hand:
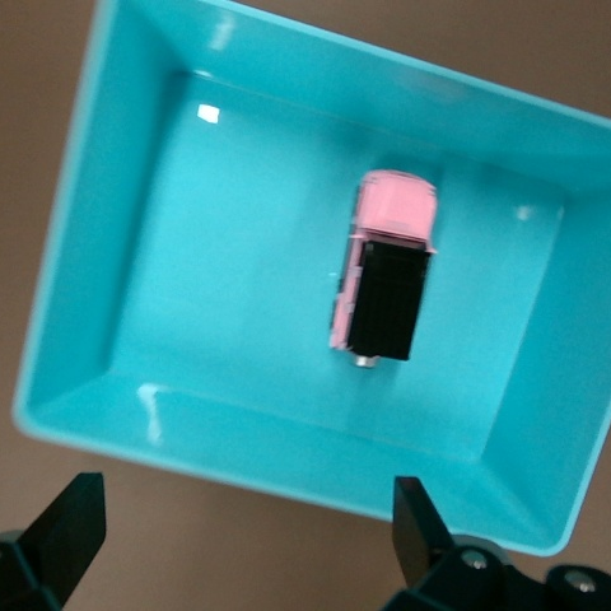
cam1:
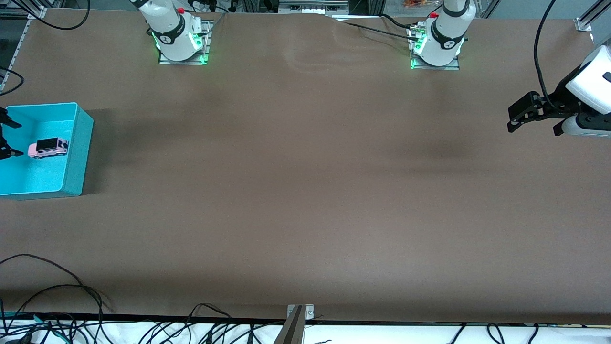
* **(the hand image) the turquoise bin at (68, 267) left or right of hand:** left
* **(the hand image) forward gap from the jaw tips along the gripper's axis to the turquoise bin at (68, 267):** 11.7 cm
